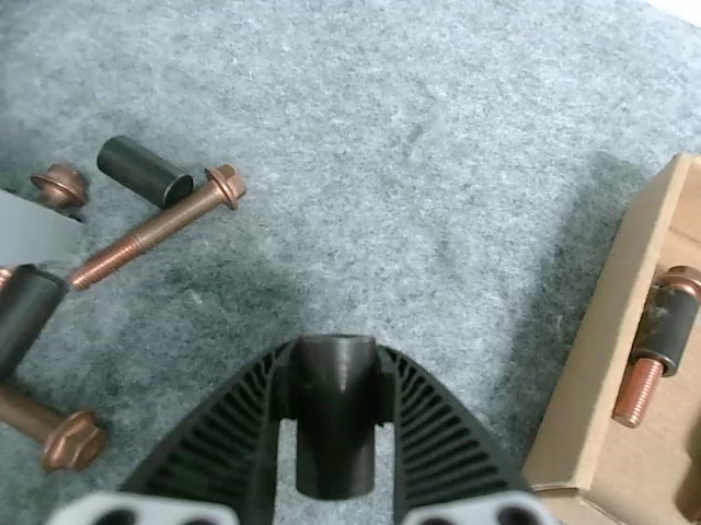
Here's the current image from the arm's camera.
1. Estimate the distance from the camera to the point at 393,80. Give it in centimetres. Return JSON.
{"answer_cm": 25.7}
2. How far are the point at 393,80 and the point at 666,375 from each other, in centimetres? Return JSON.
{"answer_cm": 18.4}
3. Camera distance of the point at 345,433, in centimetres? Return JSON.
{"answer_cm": 11.2}
